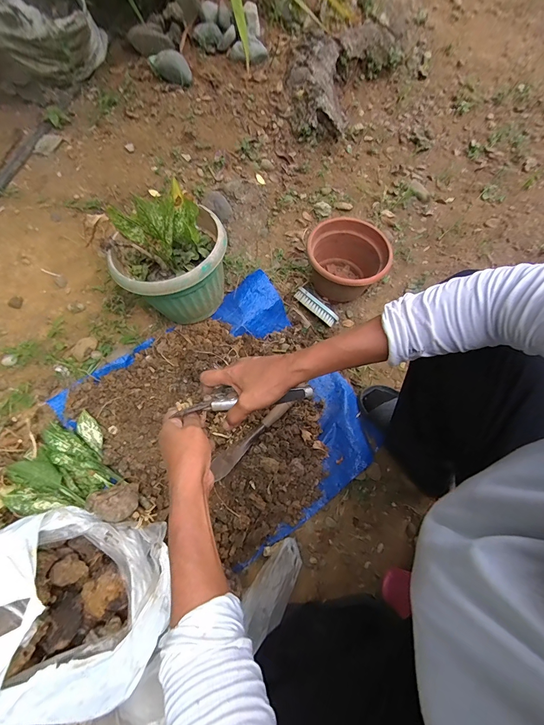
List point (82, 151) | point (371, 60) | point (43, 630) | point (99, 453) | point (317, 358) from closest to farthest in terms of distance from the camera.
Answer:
1. point (317, 358)
2. point (43, 630)
3. point (99, 453)
4. point (82, 151)
5. point (371, 60)

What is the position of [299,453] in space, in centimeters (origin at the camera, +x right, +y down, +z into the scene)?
(5.7, 18.9, 68.1)

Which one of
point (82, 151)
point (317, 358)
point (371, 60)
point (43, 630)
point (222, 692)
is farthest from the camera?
point (371, 60)

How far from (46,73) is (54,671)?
4.158 feet

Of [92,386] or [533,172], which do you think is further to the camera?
[533,172]

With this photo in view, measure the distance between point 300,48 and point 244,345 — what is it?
96.0 centimetres

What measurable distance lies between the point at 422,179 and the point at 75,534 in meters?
1.274

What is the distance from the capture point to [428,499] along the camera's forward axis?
2.204 ft

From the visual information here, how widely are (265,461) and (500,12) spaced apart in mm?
1698

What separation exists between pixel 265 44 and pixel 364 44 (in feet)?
1.064

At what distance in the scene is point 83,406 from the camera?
26.45 inches

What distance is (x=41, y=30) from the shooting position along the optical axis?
76.2cm

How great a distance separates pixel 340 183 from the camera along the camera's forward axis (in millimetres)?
1012

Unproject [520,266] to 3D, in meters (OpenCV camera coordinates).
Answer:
(0.227, -0.087, 0.299)

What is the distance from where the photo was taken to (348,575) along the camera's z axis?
642 mm

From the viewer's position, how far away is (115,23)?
995 millimetres

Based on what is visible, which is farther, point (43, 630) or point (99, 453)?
point (99, 453)

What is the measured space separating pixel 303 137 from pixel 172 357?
0.795 meters

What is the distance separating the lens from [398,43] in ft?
3.681

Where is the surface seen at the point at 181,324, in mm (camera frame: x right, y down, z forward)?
(-212, -89, 762)

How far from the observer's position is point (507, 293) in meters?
0.287

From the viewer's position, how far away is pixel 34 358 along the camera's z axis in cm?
70.7

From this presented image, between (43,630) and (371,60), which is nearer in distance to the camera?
(43,630)
